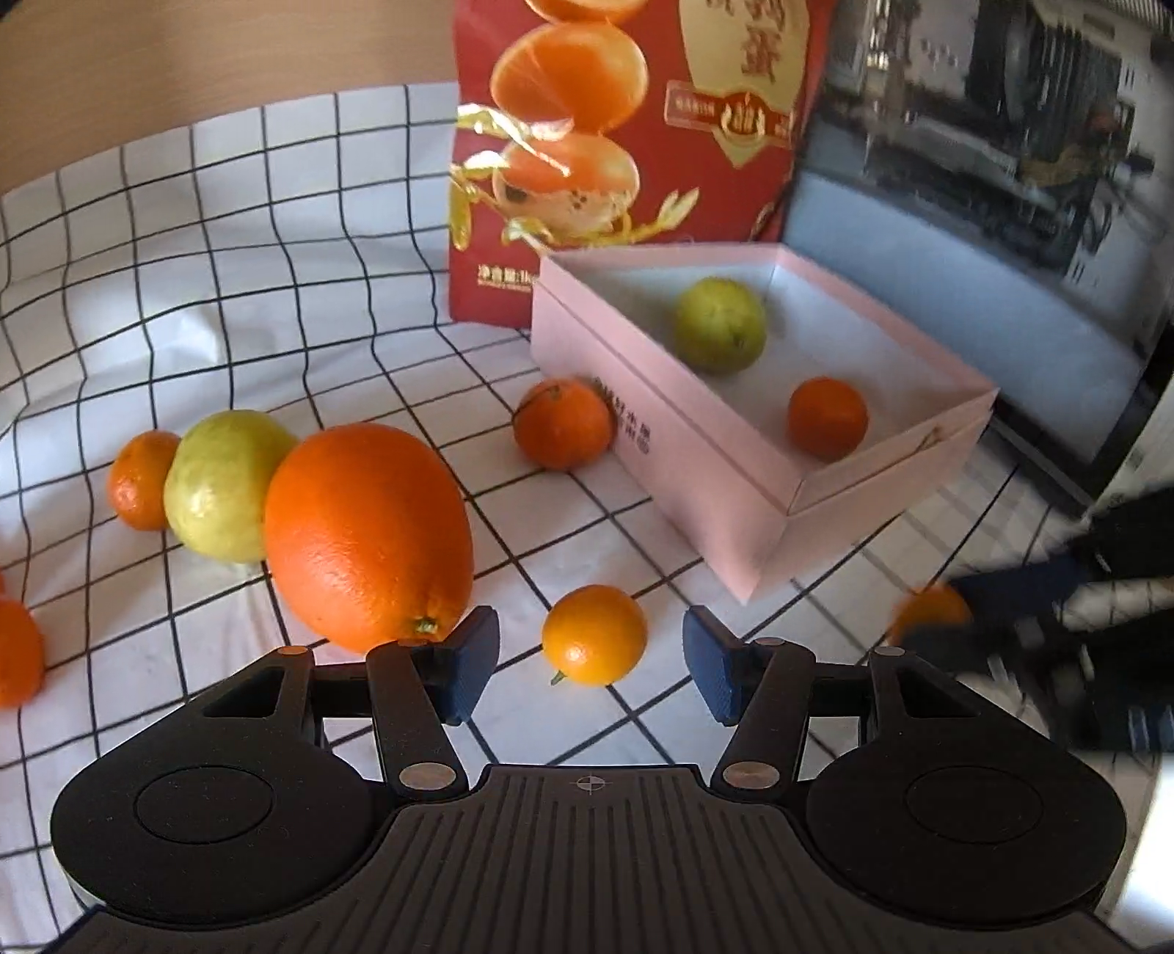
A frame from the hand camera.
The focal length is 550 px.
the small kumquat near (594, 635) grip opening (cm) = 3
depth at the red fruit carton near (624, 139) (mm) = 275
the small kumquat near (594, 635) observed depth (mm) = 163
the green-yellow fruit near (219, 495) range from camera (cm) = 16
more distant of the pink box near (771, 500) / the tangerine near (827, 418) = tangerine
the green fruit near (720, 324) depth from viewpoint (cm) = 30
